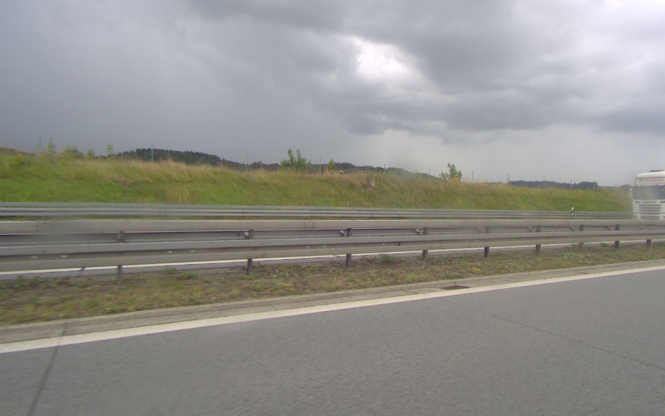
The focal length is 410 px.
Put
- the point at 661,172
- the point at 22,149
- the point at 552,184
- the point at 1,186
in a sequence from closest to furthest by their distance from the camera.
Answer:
1. the point at 1,186
2. the point at 22,149
3. the point at 661,172
4. the point at 552,184

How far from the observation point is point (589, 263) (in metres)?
10.00

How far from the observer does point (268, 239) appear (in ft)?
23.6

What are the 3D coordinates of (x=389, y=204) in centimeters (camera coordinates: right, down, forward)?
(373, -19, 2659)

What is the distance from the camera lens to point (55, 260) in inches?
229

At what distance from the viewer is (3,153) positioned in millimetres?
21738

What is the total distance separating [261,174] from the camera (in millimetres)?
26877

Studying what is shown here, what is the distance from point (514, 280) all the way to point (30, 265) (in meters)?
7.73

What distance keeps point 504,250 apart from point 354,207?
634 inches

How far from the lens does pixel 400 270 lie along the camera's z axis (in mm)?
7929

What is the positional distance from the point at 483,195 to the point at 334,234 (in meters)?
28.3

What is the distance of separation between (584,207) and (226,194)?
110 ft

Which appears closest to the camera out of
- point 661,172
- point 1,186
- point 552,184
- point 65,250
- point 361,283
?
point 65,250

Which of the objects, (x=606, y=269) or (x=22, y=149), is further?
(x=22, y=149)

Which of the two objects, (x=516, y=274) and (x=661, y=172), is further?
(x=661, y=172)

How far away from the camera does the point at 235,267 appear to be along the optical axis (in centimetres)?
733

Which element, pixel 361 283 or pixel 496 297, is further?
pixel 361 283

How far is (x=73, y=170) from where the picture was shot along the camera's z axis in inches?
874

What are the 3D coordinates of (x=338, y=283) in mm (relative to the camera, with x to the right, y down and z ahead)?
(104, 1242, 7021)

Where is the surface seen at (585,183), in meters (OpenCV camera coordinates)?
(27.80, -2.57, 43.00)

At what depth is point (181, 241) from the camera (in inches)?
256

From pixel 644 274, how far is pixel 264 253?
8049mm

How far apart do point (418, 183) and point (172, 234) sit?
26.6 m
